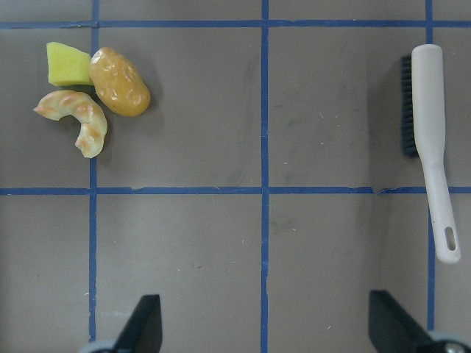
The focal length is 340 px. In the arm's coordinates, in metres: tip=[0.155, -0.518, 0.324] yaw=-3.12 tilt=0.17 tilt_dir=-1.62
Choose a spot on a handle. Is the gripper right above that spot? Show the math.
Handle: at (445, 234)
Going straight down, the gripper lands at: (245, 234)
Gap right in the picture ≈ 0.233 m
Gap up in the picture ≈ 0.004 m
Picture right, in the arm's axes = (cos(yaw), sin(yaw)) = (cos(-3.12), sin(-3.12)) = (-1.000, -0.022)
Picture up, in the arm's axes = (-sin(yaw), cos(yaw)) = (0.022, -1.000)
Move = gap right × picture right + gap up × picture up = 0.233 × (-1.000, -0.022) + 0.004 × (0.022, -1.000) = (-0.233, -0.009) m
Goal = tip + move = (0.155, -0.518) + (-0.233, -0.009) = (-0.078, -0.527) m
Distance to move = √((-0.233)² + (-0.009)²) = 0.233 m
Lined up (within 0.02 m)? 0.233 ≥ 0.02, so no
